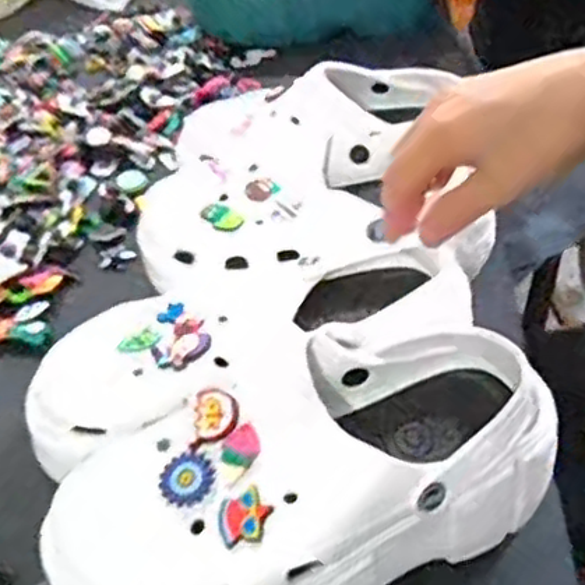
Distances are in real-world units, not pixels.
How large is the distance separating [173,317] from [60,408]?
79 mm

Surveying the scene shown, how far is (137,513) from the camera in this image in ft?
1.345

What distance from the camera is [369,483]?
0.392m

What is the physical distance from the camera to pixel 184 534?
0.400 metres

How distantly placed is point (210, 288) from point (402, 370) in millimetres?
152

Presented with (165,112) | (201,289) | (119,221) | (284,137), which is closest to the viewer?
(201,289)

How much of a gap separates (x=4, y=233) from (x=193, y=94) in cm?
24.1

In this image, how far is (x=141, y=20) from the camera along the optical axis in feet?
3.137

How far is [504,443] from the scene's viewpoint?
1.322 feet

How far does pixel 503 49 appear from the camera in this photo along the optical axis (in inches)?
42.67

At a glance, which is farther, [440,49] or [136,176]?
[440,49]

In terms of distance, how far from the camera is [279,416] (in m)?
0.417

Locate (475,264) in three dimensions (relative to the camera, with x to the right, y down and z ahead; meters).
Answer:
(0.130, -0.020, 0.581)

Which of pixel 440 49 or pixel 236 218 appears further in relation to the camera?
pixel 440 49

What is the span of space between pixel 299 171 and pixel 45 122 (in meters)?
0.338

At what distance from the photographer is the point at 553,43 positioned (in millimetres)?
1074

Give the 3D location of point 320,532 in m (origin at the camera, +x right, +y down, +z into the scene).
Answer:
(0.014, 0.109, 0.390)

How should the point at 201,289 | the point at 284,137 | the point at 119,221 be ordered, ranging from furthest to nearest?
1. the point at 119,221
2. the point at 284,137
3. the point at 201,289

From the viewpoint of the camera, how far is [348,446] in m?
0.401

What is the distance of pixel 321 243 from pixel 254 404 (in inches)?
5.91

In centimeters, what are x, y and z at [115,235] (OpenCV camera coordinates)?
(-14.0, -4.7, 68.5)

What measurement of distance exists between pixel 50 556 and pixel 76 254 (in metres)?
0.300
